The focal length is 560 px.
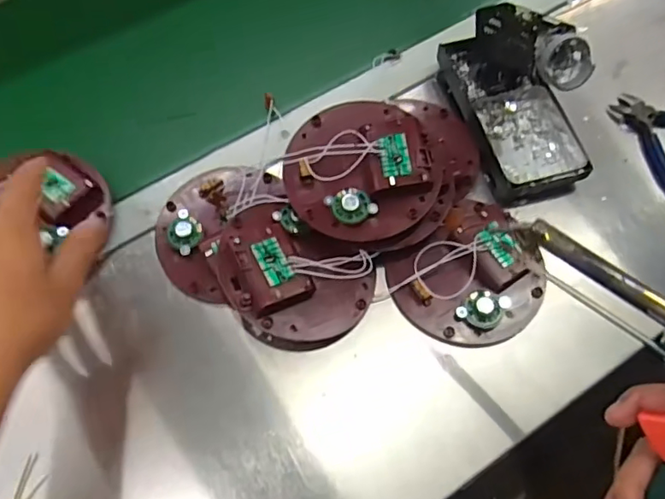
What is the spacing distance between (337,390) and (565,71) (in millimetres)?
356

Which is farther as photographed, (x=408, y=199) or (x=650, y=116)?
(x=650, y=116)

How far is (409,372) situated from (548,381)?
0.130 m

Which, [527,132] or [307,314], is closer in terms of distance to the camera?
[307,314]

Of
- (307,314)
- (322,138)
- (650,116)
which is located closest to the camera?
(307,314)

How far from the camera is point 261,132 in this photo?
0.517 metres

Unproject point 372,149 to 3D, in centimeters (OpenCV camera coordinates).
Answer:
(3.0, -7.5, 42.7)

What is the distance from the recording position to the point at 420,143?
432 mm

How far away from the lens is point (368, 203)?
42.4cm

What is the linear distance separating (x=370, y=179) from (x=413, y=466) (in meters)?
0.294

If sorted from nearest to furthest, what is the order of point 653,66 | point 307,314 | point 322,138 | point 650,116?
point 307,314 → point 322,138 → point 650,116 → point 653,66

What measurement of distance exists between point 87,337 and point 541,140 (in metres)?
0.462

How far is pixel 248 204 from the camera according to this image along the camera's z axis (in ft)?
1.469

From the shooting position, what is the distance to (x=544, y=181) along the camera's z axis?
0.472 meters

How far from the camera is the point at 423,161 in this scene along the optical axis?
16.82 inches

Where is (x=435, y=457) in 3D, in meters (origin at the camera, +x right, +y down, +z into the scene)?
(0.100, 0.203, 0.543)

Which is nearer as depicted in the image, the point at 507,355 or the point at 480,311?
the point at 480,311

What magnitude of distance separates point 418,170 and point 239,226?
14.2 centimetres

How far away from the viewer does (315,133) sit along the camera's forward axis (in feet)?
1.521

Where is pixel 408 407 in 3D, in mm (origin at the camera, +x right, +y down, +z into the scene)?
(76, 158, 560)

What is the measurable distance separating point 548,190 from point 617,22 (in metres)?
0.249

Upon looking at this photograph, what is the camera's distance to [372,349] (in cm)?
57.1

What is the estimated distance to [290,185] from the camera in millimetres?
441
